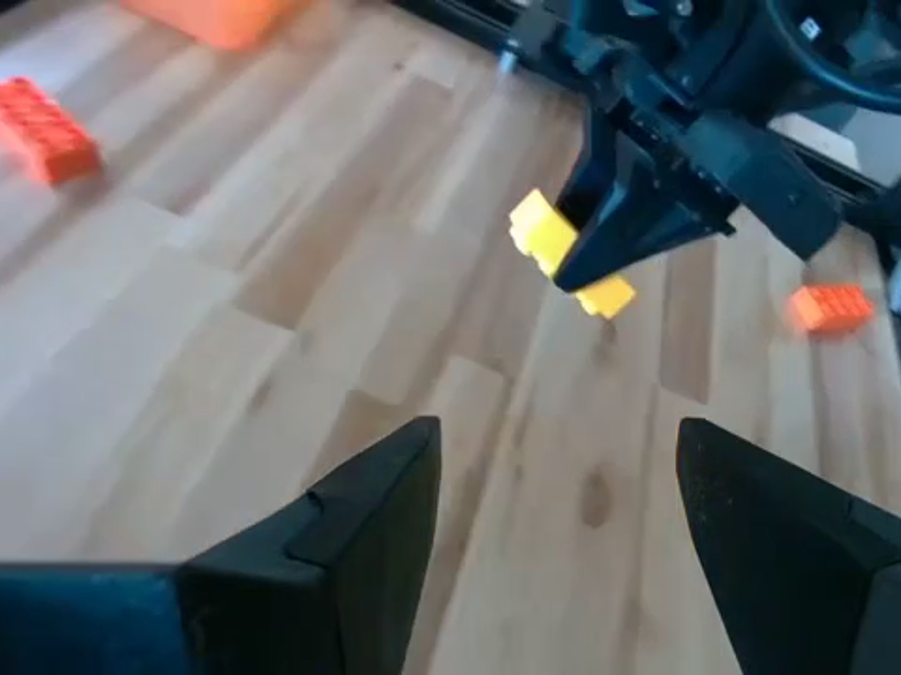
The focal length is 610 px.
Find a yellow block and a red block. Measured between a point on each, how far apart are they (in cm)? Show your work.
Yellow block: pixel (541, 231), depth ≈ 25.3 cm
Red block: pixel (32, 124), depth ≈ 33.3 cm
Difference in the image plane ≈ 28.8 cm
Depth difference = 33.3 - 25.3 = 8.0 cm
Distance = sqrt(difference in the image plane^2 + depth difference^2) = sqrt(28.8^2 + 8.0^2) = 29.9 cm
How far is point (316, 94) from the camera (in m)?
0.46
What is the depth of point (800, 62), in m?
0.21
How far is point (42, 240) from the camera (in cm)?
31.8
